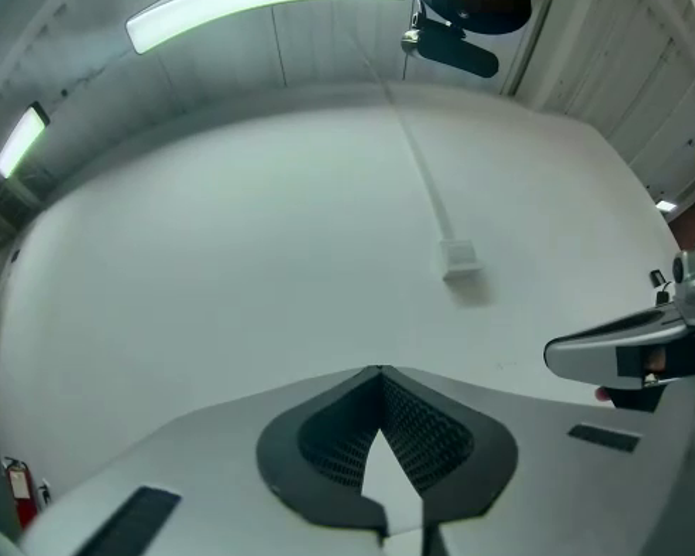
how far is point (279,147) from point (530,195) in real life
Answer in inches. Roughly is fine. 37 in
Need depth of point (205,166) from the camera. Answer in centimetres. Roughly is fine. 72 cm
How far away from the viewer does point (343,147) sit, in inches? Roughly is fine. 27 in
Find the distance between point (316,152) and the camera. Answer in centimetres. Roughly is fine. 68 cm
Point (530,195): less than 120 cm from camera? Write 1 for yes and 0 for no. 1
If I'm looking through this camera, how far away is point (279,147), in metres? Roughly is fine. 0.71 m
